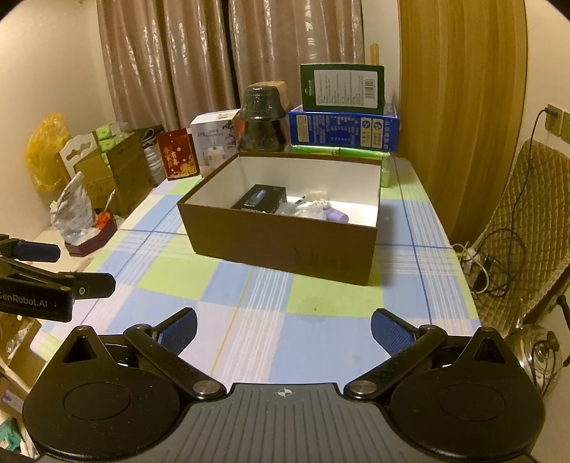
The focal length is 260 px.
[request] Can you tell how far the checked tablecloth @ (221, 292) is from the camera? Report lengths in mm.
[reply] 434
[request] How much further from the camera does point (293, 139) appear to be than the brown open box @ (281, 249)? Report lengths in mm.
[reply] 244
[request] In this picture, how far from the camera is the small black carton @ (259, 203)? Report lengths in mm.
[reply] 554
[request] When you look at this picture and think about how far things are from the camera, which would you say is nearer, point (164, 263) or point (305, 142)?
[reply] point (164, 263)
[request] camera-to-point (158, 102) minus camera-to-point (124, 154)? Report lengths in mm.
[reply] 295
[request] camera to point (315, 261) longer than camera to point (159, 356)? (yes/no)
[reply] yes
[request] Distance of point (158, 102) relative to the small black carton @ (259, 203)? Report lengths in mm.
[reply] 1570
